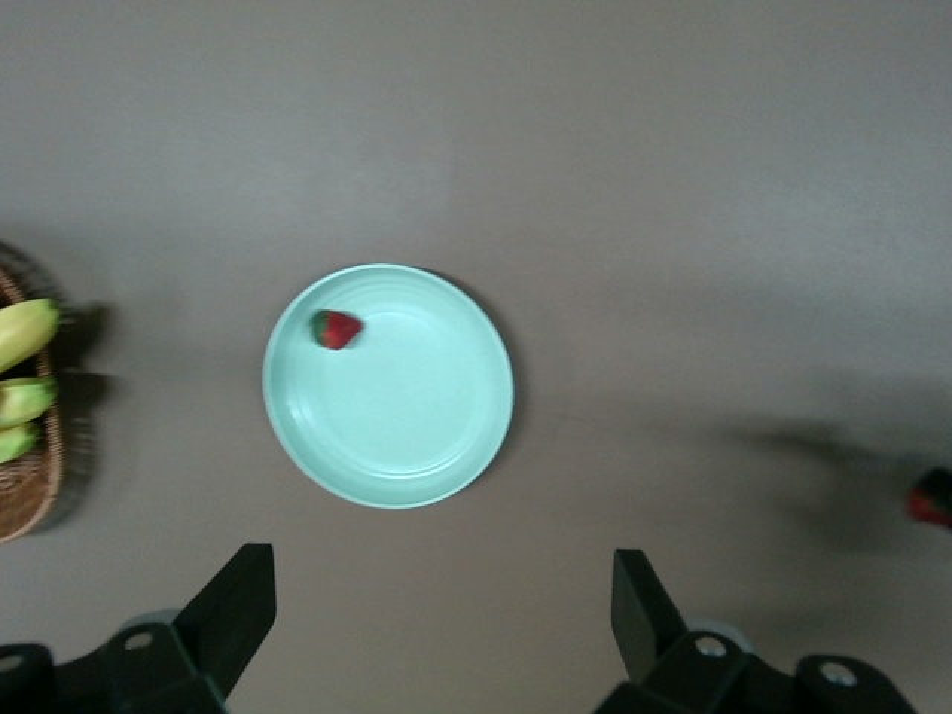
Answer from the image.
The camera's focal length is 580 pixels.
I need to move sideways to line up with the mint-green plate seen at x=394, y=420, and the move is 0.06 meters left.
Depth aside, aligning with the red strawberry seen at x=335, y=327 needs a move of 0.10 meters left and 0.06 meters up.
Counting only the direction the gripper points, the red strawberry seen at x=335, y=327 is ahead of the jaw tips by 0.28 meters.
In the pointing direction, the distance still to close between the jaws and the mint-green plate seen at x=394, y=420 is 0.31 meters.
